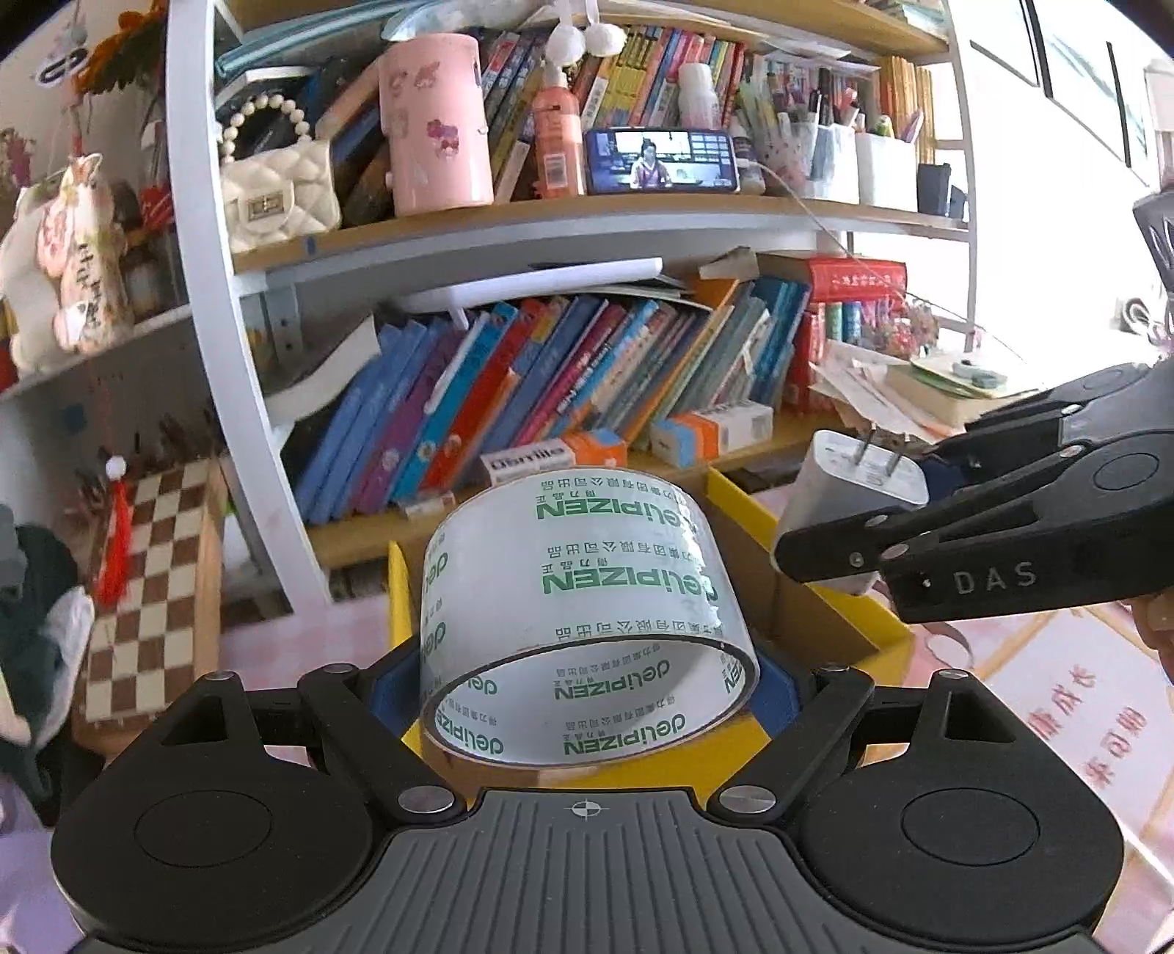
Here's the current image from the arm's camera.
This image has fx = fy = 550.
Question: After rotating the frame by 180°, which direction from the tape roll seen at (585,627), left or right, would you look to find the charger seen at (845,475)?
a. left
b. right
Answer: a

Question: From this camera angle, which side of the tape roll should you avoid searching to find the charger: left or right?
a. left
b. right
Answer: a

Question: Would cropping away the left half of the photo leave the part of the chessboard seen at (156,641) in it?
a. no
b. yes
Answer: a

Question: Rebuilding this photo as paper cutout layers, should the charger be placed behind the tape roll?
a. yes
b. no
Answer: a

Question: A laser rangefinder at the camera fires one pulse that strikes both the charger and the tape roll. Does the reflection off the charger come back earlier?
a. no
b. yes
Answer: a

